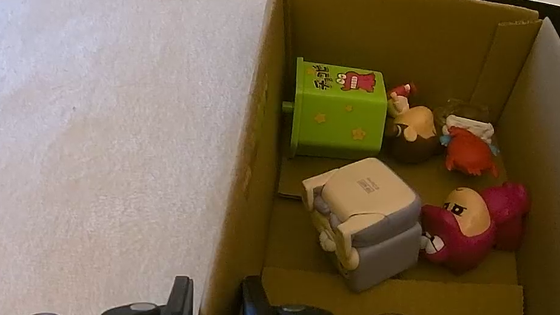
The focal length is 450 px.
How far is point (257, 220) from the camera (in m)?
0.182
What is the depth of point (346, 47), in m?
0.231
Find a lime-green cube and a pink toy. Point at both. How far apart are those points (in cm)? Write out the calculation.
Lime-green cube: pixel (337, 108), depth ≈ 21.5 cm
Pink toy: pixel (472, 224), depth ≈ 18.7 cm
Offset in the image plane ≈ 8.2 cm
Depth offset = 21.5 − 18.7 = 2.8 cm
Straight-line distance = √(offset in the image plane² + depth offset²) = √(8.2² + 2.8²) = 8.7 cm
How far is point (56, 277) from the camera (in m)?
0.248
